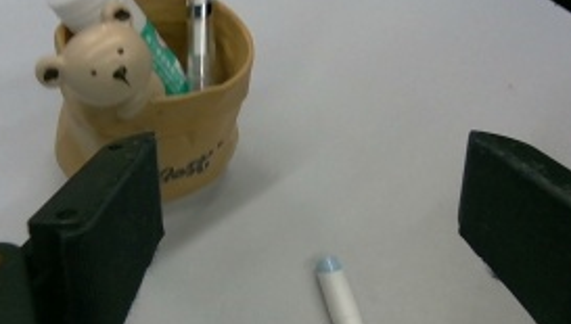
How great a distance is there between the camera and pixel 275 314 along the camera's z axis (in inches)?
8.09

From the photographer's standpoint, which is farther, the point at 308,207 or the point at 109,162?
the point at 308,207

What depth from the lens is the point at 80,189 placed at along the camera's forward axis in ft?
0.25

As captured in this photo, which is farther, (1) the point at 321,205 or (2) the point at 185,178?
(1) the point at 321,205

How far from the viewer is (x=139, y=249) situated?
0.283 feet

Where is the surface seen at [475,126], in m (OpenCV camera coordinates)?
(0.128, -0.024, 0.306)

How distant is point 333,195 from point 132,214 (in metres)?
0.17

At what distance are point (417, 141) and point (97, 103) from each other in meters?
0.20

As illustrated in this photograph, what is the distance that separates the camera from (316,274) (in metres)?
0.22

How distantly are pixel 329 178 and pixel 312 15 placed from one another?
0.480ft

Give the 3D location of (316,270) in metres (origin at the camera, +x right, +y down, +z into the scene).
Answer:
(0.015, 0.051, 0.217)

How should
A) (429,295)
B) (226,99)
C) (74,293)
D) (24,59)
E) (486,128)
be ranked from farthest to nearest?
(486,128)
(24,59)
(429,295)
(226,99)
(74,293)

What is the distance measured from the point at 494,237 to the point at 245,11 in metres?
0.27

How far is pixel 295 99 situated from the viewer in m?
0.28

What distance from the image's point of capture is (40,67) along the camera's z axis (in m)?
0.14

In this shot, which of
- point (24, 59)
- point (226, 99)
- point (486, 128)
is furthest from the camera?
point (486, 128)

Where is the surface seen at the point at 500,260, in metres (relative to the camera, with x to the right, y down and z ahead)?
(0.041, 0.019, 0.089)

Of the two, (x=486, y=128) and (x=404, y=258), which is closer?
(x=404, y=258)

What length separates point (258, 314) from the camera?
8.02 inches

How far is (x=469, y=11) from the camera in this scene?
0.39 meters

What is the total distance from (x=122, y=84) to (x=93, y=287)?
0.09 meters

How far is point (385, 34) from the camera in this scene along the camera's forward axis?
0.34 metres

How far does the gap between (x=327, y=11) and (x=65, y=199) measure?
1.007 ft
